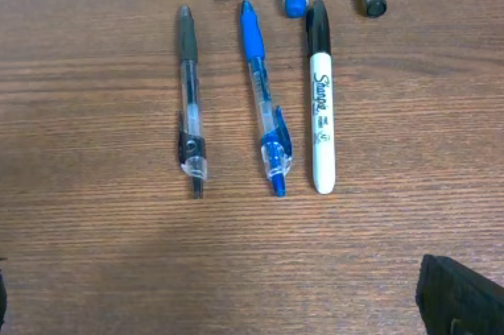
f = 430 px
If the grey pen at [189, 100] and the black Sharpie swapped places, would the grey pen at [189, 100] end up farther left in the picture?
No.
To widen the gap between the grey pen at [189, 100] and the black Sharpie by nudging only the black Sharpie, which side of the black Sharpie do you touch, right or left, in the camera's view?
Left.
